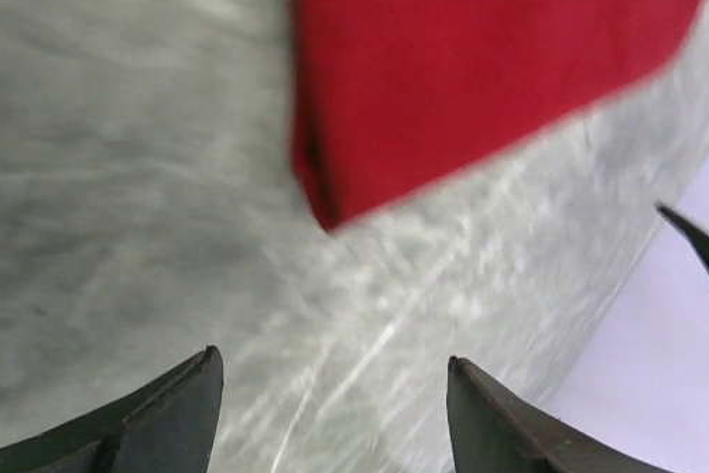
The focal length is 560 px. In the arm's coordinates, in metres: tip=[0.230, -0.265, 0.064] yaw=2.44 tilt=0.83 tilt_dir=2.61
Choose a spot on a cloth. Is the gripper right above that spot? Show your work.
Cloth: at (434, 62)
Spot straight below the gripper: (215, 276)
Error right in the picture: about 0.075 m
Error up in the picture: about 0.053 m
Picture right, in the arm's axes = (cos(yaw), sin(yaw)) = (cos(2.44), sin(2.44)) = (-0.764, 0.645)
Picture up, in the arm's axes = (-sin(yaw), cos(yaw)) = (-0.645, -0.764)
Move = error right * picture right + error up * picture up = 0.075 * (-0.764, 0.645) + 0.053 * (-0.645, -0.764) = (-0.091, 0.008) m
New position = tip + move = (0.230, -0.265) + (-0.091, 0.008) = (0.139, -0.257) m
Distance to move = sqrt((-0.091)^2 + 0.008^2) = 0.091 m
Lined up (within 0.02 m)? 0.091 >= 0.02, so no
